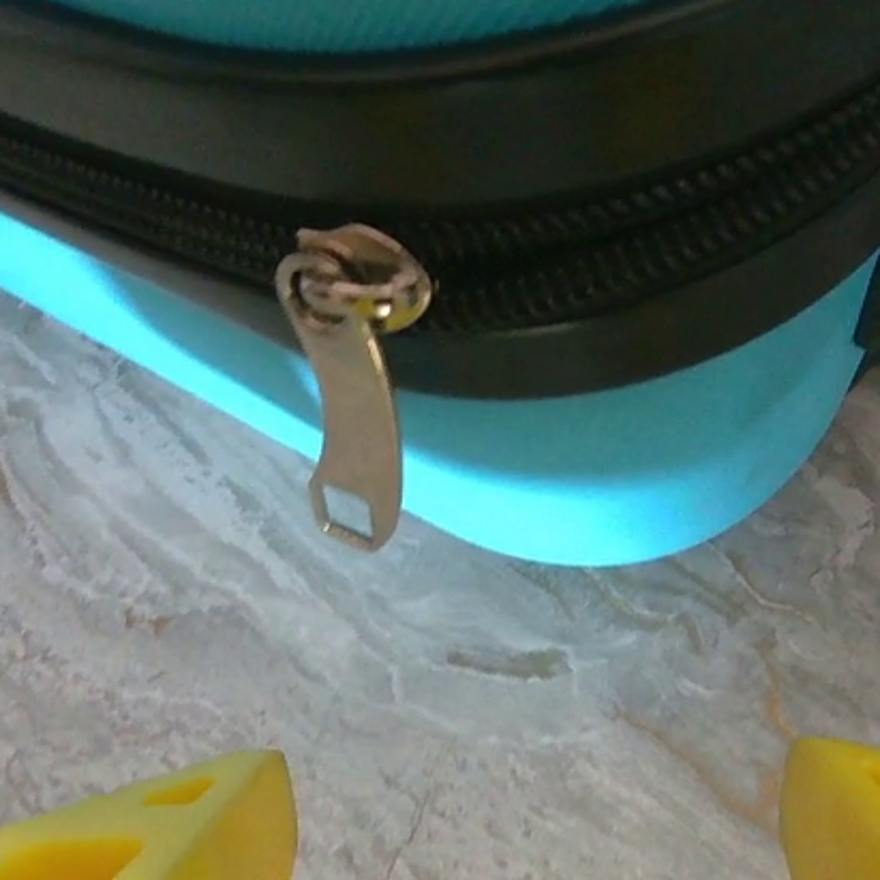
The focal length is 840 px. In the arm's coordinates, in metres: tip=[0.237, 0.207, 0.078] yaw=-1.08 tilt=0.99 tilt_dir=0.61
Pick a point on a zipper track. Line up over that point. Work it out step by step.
Zipper track: at (589, 255)
Going straight down, the gripper lands at: (599, 851)
Offset right in the picture ≈ 0.014 m
Offset up in the picture ≈ 0.036 m
Picture right, in the arm's axes = (cos(yaw), sin(yaw)) = (cos(-1.08), sin(-1.08)) = (0.471, -0.882)
Picture up, in the arm's axes = (-sin(yaw), cos(yaw)) = (0.882, 0.471)
Move = offset right · picture right + offset up · picture up = 0.014 · (0.471, -0.882) + 0.036 · (0.882, 0.471) = (0.038, 0.005) m
New position = tip + move = (0.237, 0.207) + (0.038, 0.005) = (0.275, 0.212) m
Length of the move = √(0.038² + 0.005²) = 0.038 m
Already lined up (within 0.02 m)? 0.038 ≥ 0.02, so no
